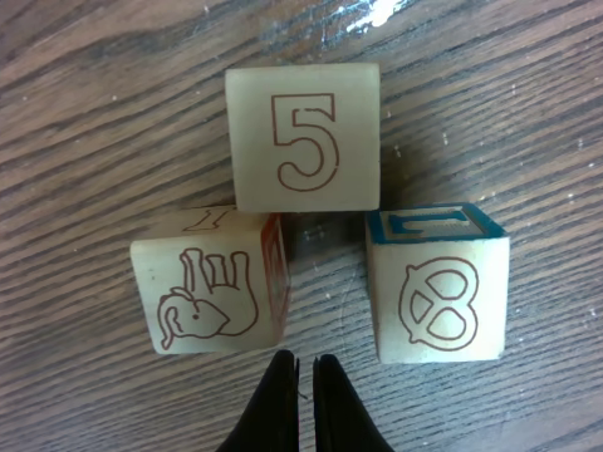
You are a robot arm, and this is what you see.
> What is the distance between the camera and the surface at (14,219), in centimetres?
12.6
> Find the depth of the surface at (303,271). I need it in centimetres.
12.3
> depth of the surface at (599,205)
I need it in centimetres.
10.9
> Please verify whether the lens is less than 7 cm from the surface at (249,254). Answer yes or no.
No
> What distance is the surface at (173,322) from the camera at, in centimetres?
9.7
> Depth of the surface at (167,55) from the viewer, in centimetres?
10.8
